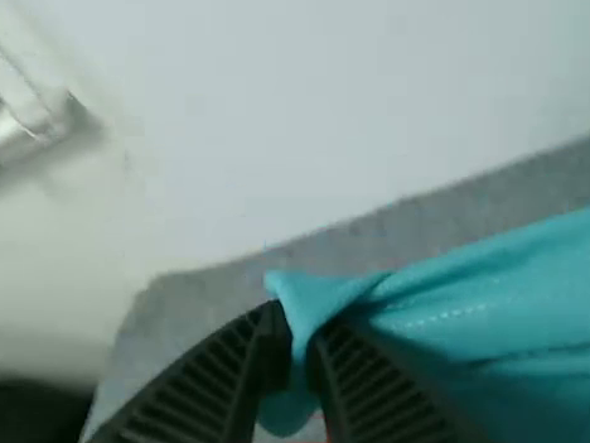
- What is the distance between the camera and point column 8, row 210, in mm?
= 691
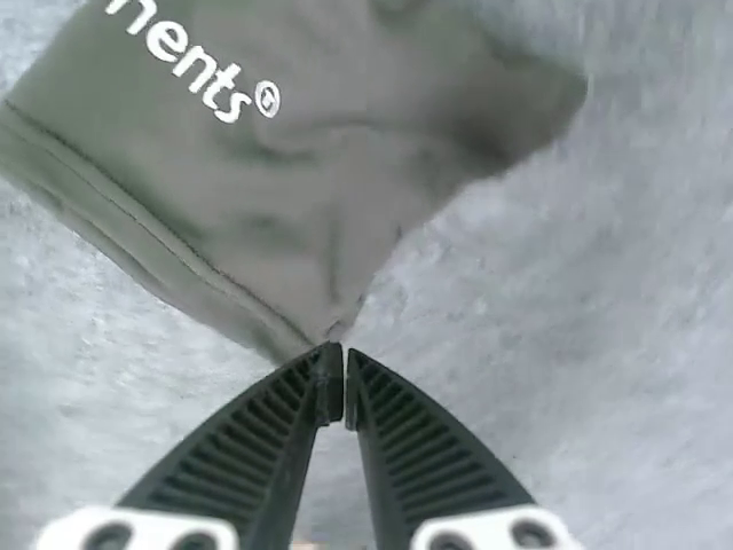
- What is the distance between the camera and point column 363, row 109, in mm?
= 199
